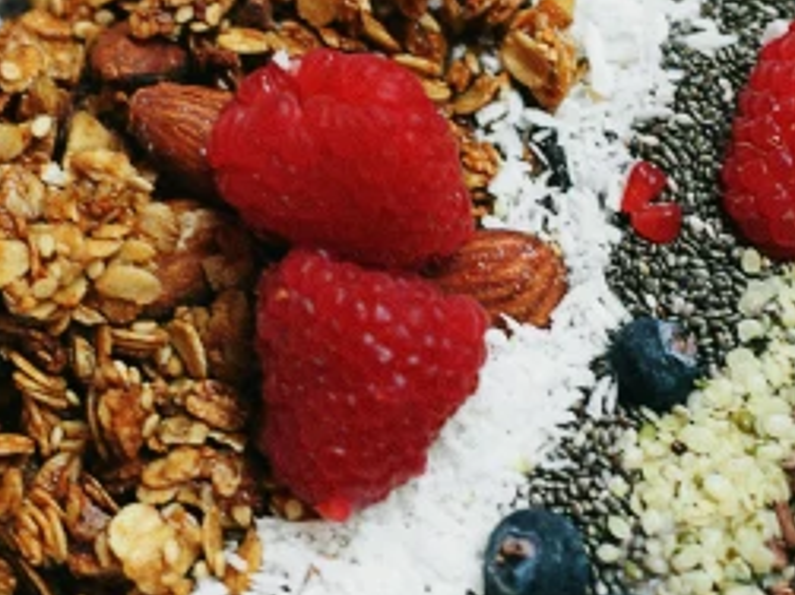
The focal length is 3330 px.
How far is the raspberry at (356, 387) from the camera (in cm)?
35.1
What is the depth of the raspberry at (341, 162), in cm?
35.7
